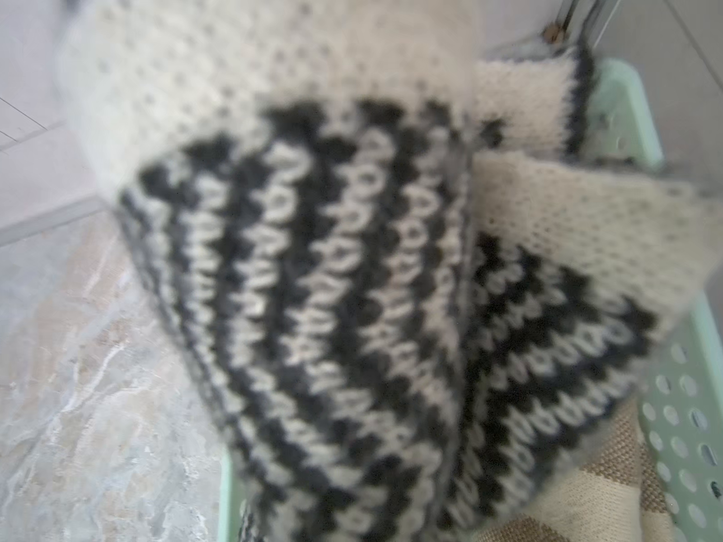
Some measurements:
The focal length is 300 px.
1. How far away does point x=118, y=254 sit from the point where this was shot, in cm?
35.8
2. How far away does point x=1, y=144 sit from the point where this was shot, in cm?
29.1
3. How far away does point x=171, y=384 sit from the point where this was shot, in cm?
29.7
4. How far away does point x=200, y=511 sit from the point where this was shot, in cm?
25.8
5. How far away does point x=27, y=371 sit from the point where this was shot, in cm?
34.3
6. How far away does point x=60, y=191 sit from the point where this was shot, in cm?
35.0
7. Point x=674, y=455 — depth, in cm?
14.3
